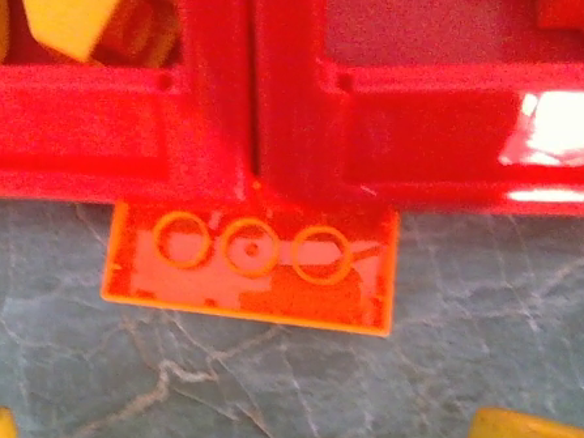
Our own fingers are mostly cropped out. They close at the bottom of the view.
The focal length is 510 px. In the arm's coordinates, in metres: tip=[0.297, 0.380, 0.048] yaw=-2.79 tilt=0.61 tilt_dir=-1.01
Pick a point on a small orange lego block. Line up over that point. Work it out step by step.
Small orange lego block: at (256, 262)
Spot straight below the gripper: (260, 405)
Gap right in the picture ≈ 0.001 m
Gap up in the picture ≈ 0.034 m
Picture right, in the arm's axes = (cos(yaw), sin(yaw)) = (cos(-2.79), sin(-2.79)) = (-0.939, -0.344)
Picture up, in the arm's axes = (-sin(yaw), cos(yaw)) = (0.344, -0.939)
Move = gap right × picture right + gap up × picture up = 0.001 × (-0.939, -0.344) + 0.034 × (0.344, -0.939) = (0.011, -0.032) m
New position = tip + move = (0.297, 0.380) + (0.011, -0.032) = (0.308, 0.348) m
Distance to move = √(0.011² + (-0.032)²) = 0.034 m
Lined up already (within 0.02 m)? 0.034 ≥ 0.02, so no
